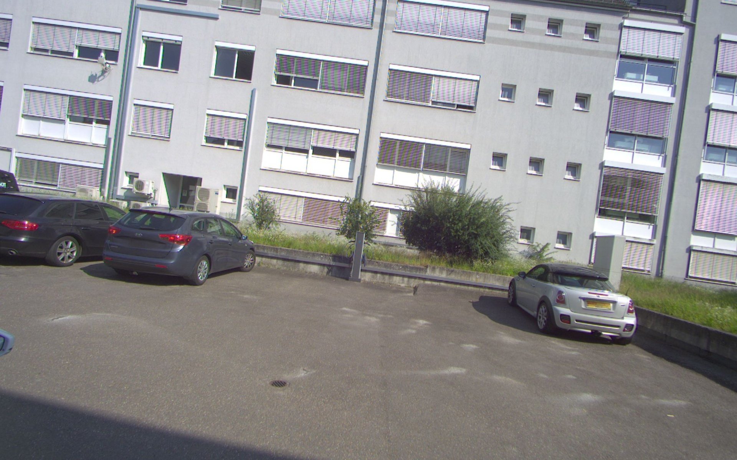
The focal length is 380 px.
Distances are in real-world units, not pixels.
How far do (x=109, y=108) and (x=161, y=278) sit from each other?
17872 millimetres

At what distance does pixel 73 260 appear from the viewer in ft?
26.6

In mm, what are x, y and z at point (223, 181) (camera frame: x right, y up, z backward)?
(-6768, 2595, -17506)

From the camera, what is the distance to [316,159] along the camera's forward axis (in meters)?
17.6

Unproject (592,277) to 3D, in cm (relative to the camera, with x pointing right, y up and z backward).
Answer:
(454, -73, -774)

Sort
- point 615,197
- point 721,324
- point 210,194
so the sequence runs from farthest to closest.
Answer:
point 615,197 > point 210,194 > point 721,324

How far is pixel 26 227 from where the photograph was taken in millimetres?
7227

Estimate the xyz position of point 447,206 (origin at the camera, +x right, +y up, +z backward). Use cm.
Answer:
(270, 112, -1320)

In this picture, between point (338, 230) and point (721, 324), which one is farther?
point (338, 230)

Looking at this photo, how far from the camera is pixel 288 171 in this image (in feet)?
57.5

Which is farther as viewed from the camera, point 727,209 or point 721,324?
point 727,209

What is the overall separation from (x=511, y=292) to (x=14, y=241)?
11186 millimetres

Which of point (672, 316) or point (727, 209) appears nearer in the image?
point (672, 316)

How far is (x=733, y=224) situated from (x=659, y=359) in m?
15.5

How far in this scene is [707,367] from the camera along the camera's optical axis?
19.8ft

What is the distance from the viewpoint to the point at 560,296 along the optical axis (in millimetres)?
7445

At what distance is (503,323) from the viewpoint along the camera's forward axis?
8237 mm

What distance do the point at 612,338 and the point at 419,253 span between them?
821 centimetres

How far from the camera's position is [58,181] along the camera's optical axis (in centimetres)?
1772

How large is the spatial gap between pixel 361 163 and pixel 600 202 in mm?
10959

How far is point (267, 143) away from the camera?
17502 mm

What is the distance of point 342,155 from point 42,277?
15.6 m

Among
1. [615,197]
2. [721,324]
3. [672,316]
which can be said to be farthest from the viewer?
[615,197]
